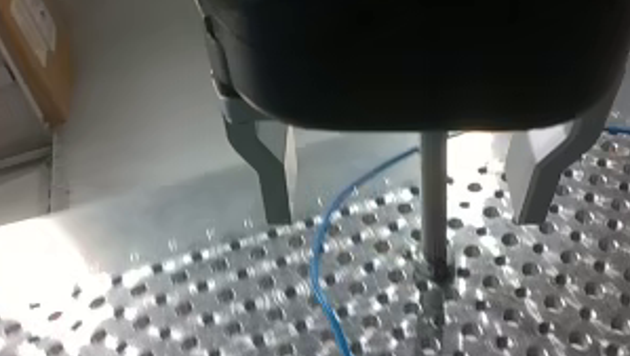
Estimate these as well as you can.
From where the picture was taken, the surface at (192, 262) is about 33.0cm away.
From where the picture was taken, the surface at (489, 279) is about 29.5cm away.
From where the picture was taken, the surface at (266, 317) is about 29.9cm away.
